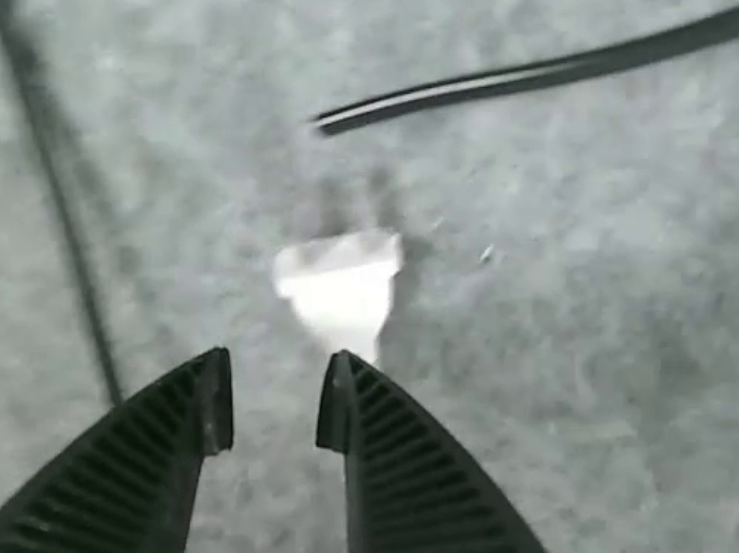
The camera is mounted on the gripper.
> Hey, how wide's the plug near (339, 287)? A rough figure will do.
~3 centimetres
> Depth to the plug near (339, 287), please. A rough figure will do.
~15 centimetres
